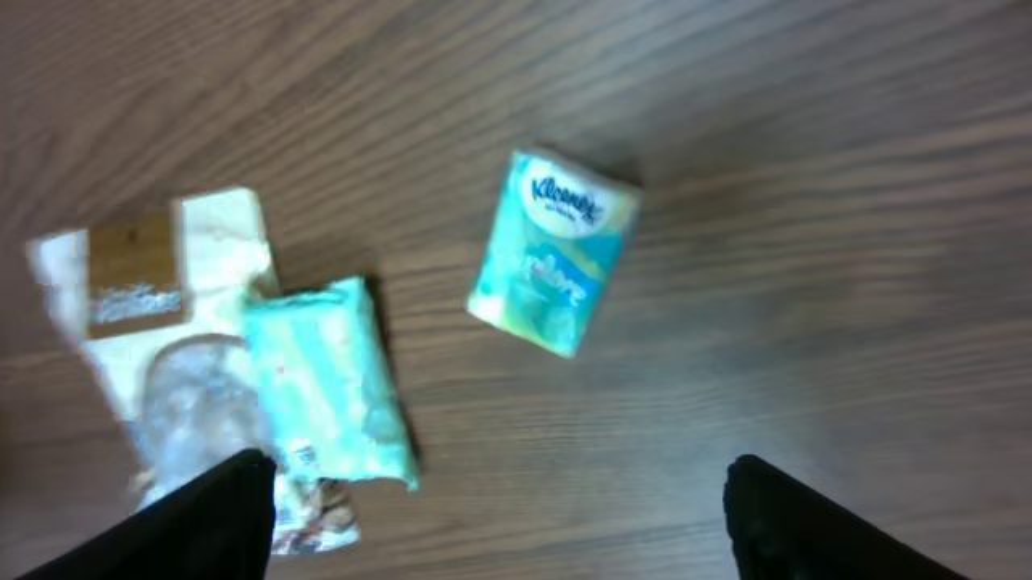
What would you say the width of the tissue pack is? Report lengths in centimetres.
5
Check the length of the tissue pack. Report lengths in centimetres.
7
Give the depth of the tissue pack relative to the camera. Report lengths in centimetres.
21
